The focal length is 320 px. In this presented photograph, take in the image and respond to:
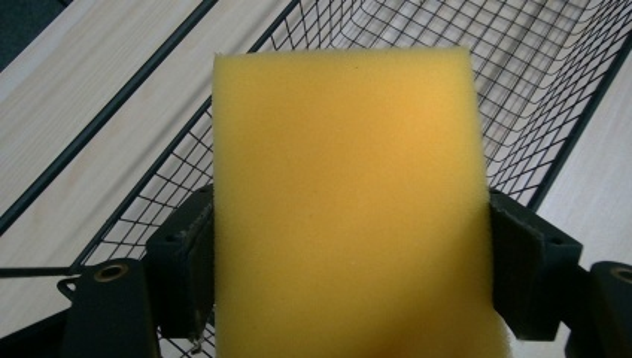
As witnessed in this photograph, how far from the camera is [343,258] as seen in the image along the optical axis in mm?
75

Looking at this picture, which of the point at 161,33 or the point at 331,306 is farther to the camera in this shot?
the point at 161,33

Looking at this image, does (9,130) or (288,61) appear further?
(9,130)

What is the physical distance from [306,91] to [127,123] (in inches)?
8.23

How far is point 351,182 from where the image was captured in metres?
0.076

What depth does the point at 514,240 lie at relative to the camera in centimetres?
7.1

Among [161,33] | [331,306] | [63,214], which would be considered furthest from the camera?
[161,33]

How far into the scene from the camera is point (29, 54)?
25.2 centimetres

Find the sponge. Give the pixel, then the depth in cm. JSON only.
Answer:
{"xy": [343, 202], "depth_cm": 7.6}

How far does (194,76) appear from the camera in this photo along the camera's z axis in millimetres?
241

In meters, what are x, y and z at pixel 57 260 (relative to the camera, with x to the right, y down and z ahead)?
(-0.175, 0.055, 0.217)

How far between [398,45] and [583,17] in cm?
13.7

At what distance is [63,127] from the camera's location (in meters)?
0.237

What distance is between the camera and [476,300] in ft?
0.250

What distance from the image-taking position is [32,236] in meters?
0.221

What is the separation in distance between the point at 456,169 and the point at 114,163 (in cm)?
23.4

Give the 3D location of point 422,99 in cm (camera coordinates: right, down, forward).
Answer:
(2.6, -1.9, 7.8)
